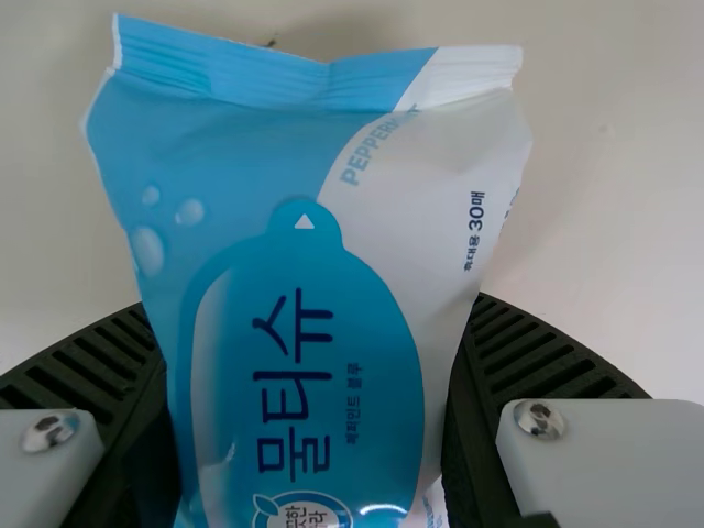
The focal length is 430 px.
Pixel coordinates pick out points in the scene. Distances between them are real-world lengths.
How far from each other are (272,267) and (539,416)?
0.05 meters

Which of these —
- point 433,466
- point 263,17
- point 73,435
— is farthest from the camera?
point 263,17

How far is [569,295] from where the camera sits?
0.431 ft

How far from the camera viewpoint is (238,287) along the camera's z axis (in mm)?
74

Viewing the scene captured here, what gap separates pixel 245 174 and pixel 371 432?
53 millimetres

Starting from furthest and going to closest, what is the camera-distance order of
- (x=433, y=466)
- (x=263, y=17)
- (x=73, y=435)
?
(x=263, y=17)
(x=433, y=466)
(x=73, y=435)

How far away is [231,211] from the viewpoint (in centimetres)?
7.2

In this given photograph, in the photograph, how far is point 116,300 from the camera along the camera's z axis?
13.0cm

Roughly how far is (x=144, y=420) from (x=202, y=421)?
1.0 cm

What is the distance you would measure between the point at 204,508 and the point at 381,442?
0.04 meters

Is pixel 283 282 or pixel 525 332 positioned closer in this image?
pixel 283 282

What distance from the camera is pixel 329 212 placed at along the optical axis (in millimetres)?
73

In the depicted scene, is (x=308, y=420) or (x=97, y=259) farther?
(x=97, y=259)

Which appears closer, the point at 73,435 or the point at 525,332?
the point at 73,435

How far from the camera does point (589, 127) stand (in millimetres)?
117

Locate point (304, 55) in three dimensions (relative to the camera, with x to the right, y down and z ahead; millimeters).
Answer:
(-13, -53, 111)

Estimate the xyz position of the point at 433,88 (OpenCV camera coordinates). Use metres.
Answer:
(0.016, -0.034, 0.086)

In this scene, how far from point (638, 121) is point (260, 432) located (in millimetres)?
125

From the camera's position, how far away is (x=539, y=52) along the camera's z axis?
0.366ft

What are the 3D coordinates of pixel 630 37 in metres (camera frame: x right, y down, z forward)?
(0.073, -0.057, 0.111)

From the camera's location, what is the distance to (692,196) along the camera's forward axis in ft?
0.40

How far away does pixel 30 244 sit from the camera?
125 millimetres

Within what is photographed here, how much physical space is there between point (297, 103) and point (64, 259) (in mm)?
90
